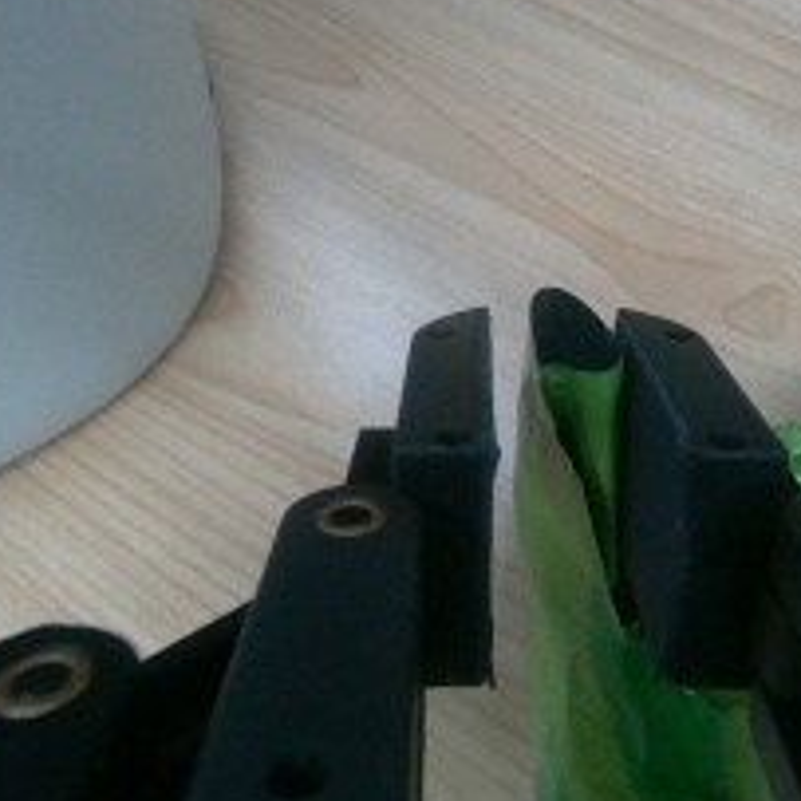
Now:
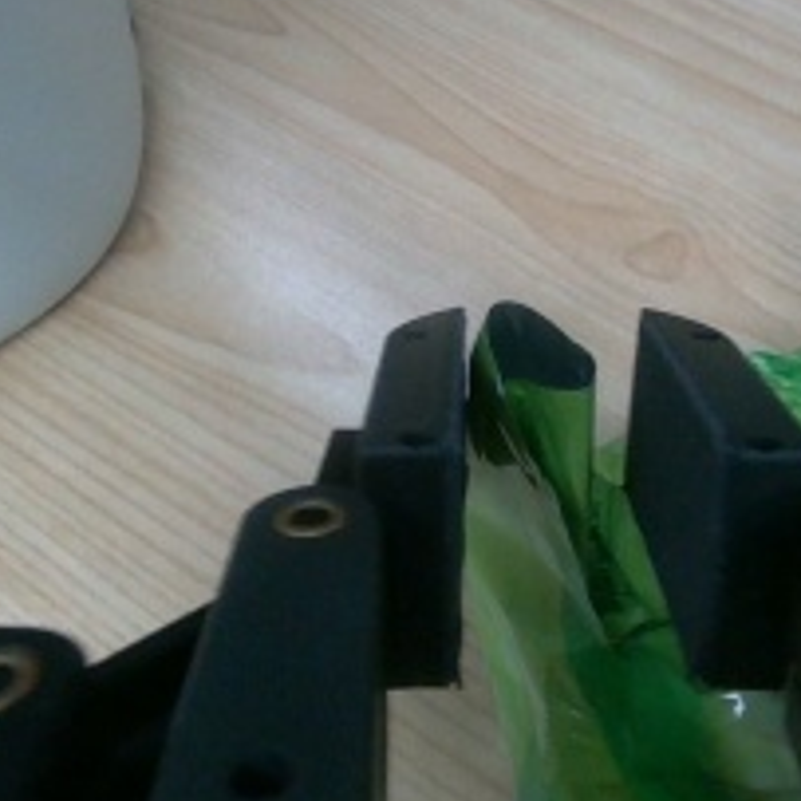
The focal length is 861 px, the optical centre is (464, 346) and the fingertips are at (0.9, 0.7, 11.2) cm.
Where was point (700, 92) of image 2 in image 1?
[794, 132]
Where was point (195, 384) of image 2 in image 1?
[279, 459]
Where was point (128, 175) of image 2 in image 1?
[208, 238]
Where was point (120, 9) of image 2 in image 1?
[194, 60]
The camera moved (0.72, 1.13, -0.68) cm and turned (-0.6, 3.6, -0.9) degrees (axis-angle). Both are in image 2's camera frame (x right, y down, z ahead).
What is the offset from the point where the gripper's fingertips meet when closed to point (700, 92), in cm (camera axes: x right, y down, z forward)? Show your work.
Match in image 1: (794, 132)
Lens distortion: small
Corrected for the turn = (794, 132) rotated by (0.6, -3.6, 0.9) degrees = (737, 132)
Disparity in y = 132 - 92 = 40 px
Pixels from centre = 132 - 346 = -214 px
Depth = (focal length · move down - pixels from centre · move ahead) / disparity = (861 · 1.13 - (-214) · (-0.68)) / 40 = (972.93 - 145.52) / 40 = 827.41 / 40 = 20.7 cm
Right of the camera = (x - centre x) · depth / focal length = (700 - 464) · 20.7 / 861 = 5.7 cm
Down from the camera = (y - centre y) · depth / focal length = (92 - 346) · 20.7 / 861 = -6.1 cm
Offset = (right, down, depth) - fingertips = (5.7, -6.1, 20.7) - (0.9, 0.7, 11.2) = (4.8, -6.8, 9.5) cm
Would the fingertips close on that exact spot? no
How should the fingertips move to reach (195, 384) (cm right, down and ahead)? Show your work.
Match in image 1: (279, 459)
Lens distortion: small
Corrected for the turn = (279, 459) rotated by (0.6, -3.6, 0.9) degrees = (220, 448)
Disparity in y = 448 - 384 = 64 px
Pixels from centre = 448 - 346 = 102 px
Depth = (focal length · move down - pixels from centre · move ahead) / disparity = (861 · 1.13 - 102 · (-0.68)) / 64 = (972.93 - (-69.36)) / 64 = 1042.29 / 64 = 16.3 cm
Right of the camera = (x - centre x) · depth / focal length = (195 - 464) · 16.3 / 861 = -5.1 cm
Down from the camera = (y - centre y) · depth / focal length = (384 - 346) · 16.3 / 861 = 0.7 cm
Offset = (right, down, depth) - fingertips = (-5.1, 0.7, 16.3) - (0.9, 0.7, 11.2) = (-6.0, 0.0, 5.1) cm
Would the fingertips close on that exact spot? no
